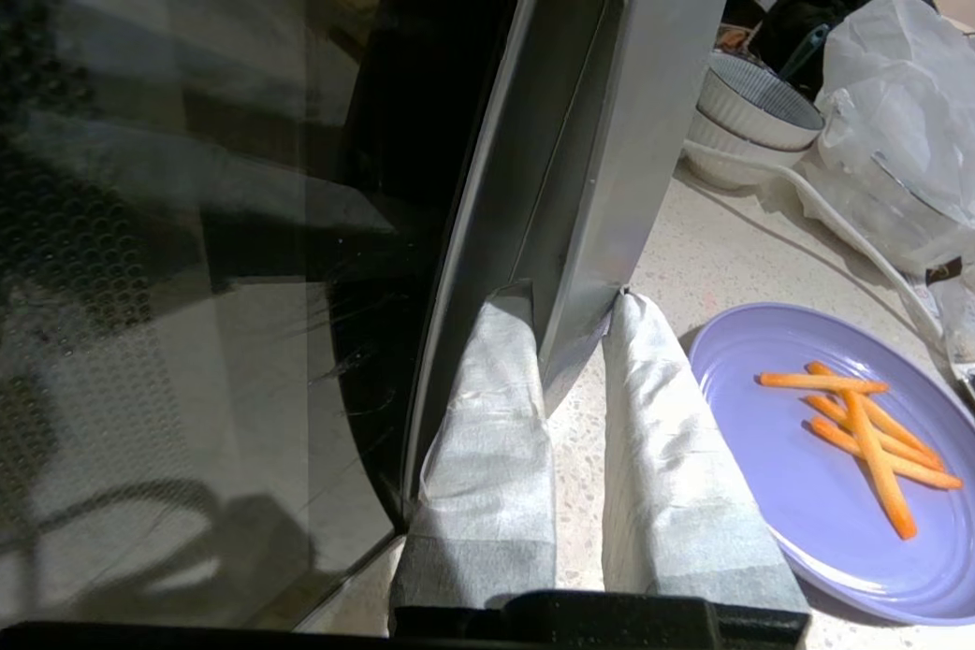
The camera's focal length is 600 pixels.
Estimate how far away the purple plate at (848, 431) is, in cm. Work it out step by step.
Physical span: about 19.3 cm
Opposite edges: (779, 303), (954, 625)
Span in the image = sqrt((954 - 779)^2 + (625 - 303)^2) = 366 px
Depth = focal length * physical span / span in the image = 600 * 19.3 / 366 = 31.6 cm
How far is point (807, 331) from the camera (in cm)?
39.0
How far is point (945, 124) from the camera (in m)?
0.413
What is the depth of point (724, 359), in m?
0.354
